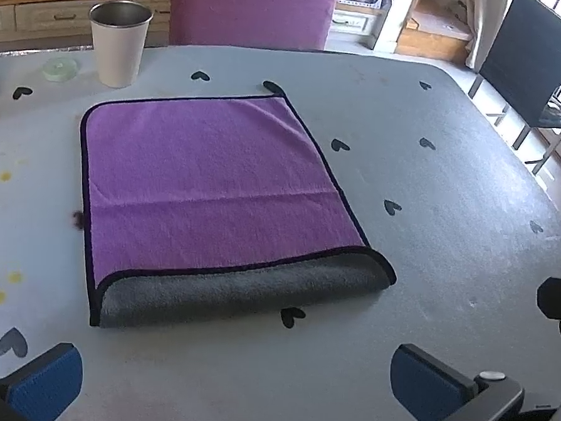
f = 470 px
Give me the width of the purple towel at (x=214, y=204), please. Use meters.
I'd estimate 0.295 meters.

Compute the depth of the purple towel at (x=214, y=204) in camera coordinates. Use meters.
Around 0.502 meters.

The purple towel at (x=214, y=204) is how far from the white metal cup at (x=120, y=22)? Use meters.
The distance is about 0.296 meters.

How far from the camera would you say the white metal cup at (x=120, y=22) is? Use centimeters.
Depth: 57.3 centimeters.

